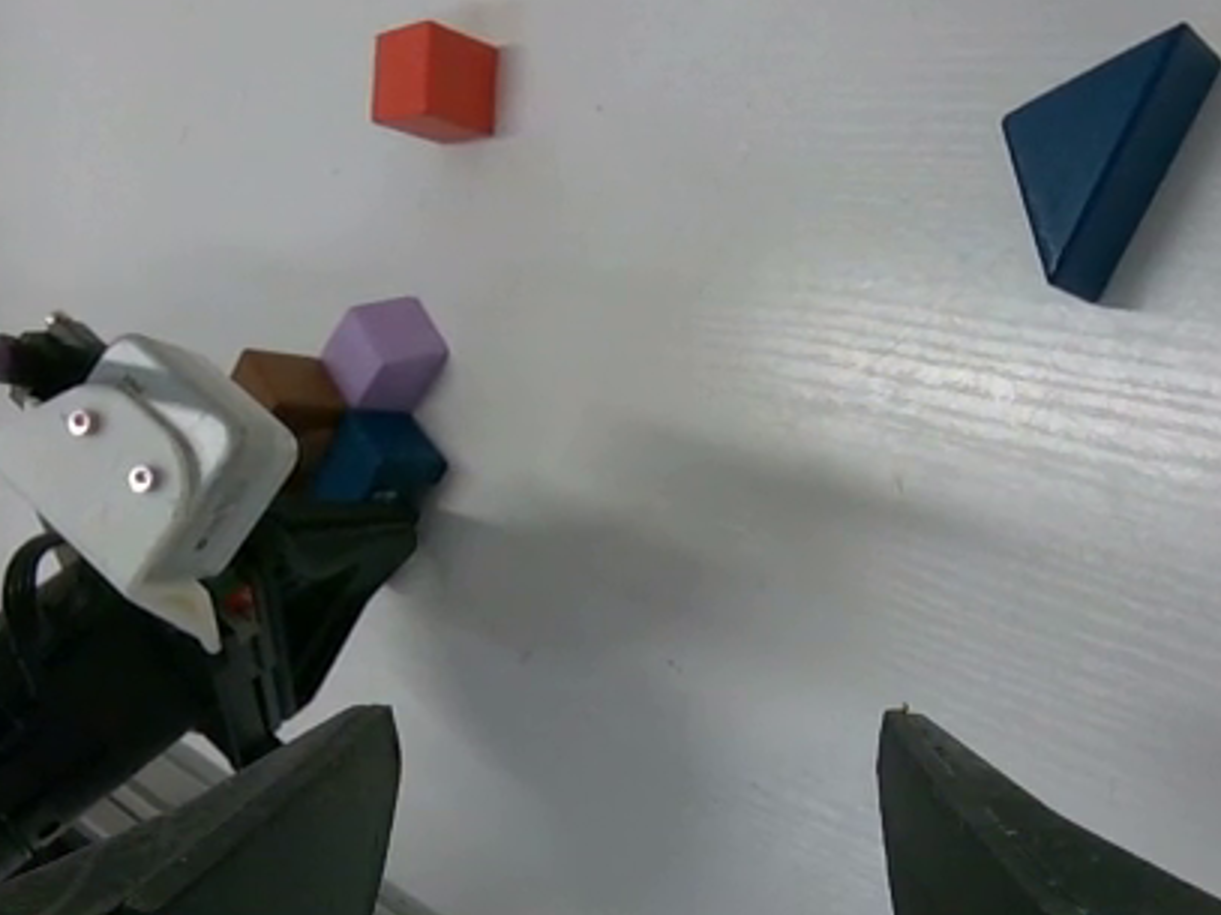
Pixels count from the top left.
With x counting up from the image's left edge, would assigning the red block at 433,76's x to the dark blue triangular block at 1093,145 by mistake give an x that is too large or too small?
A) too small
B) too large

A) too small

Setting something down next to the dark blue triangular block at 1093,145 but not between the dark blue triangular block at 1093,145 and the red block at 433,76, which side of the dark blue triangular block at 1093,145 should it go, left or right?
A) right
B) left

A) right

